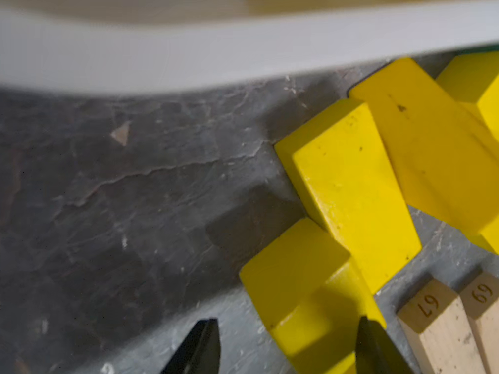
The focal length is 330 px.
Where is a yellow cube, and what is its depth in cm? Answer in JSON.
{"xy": [304, 283], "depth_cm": 9.2}
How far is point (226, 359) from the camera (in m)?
0.114
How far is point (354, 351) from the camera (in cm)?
9.7
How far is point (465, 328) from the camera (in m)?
0.145
